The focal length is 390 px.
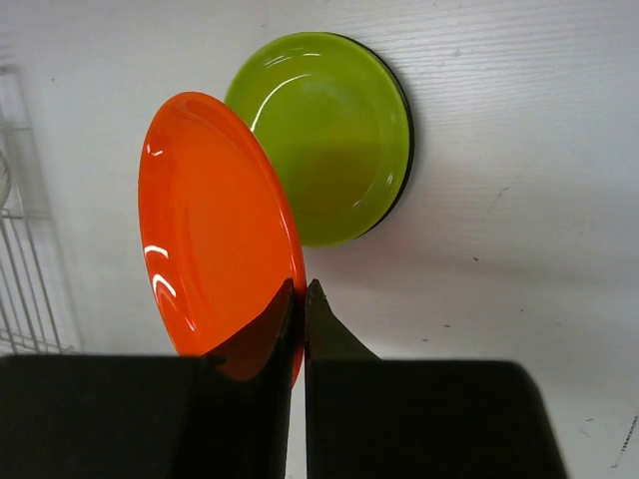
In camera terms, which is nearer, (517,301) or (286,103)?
(517,301)

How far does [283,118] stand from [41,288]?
1.510 ft

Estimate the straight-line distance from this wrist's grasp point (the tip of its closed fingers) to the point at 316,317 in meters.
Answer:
0.047

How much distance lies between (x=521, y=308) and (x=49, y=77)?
51.3cm

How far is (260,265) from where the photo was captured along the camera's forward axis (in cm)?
18.0

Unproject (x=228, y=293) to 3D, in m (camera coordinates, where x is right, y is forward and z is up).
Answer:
(-0.048, 0.203, -0.025)

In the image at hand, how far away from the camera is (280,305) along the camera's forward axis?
0.113 metres

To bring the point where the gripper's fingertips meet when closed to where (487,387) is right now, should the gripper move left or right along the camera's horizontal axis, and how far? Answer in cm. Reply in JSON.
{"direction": "right", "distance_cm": 2.0}

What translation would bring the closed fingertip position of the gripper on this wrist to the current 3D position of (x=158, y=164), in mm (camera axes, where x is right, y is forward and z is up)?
(-80, 59, 60)

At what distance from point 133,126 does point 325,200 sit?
0.734ft

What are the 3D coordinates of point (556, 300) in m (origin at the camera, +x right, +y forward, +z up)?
(0.158, 0.258, -0.037)

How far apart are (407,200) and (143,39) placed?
0.920ft

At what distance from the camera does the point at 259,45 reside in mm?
303

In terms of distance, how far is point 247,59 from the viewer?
0.311 meters

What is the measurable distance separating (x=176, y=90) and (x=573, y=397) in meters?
0.401

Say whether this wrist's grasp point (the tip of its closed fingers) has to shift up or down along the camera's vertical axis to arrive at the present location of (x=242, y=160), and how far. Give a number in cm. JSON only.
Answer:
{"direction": "up", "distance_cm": 5.4}

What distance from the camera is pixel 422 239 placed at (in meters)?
0.287

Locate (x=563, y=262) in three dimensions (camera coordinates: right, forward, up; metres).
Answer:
(0.157, 0.250, -0.011)

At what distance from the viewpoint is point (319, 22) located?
0.914 feet

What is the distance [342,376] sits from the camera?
32 mm

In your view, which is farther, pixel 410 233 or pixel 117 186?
pixel 117 186

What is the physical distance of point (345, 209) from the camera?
0.292 m

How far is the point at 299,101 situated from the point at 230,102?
0.055m

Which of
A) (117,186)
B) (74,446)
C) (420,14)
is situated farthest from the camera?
(117,186)

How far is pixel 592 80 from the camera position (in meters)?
0.220

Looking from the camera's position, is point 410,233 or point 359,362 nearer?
point 359,362

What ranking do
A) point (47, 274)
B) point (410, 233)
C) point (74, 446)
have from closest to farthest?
1. point (74, 446)
2. point (410, 233)
3. point (47, 274)
